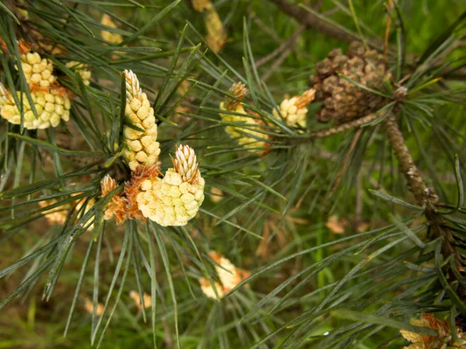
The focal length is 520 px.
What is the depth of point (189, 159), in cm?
18.0
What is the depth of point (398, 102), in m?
0.244
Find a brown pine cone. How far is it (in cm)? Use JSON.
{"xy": [344, 89], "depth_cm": 24.2}
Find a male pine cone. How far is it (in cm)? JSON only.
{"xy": [142, 121], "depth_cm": 17.9}
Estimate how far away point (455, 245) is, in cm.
19.5
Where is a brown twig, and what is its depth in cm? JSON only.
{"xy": [420, 189], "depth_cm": 21.5}
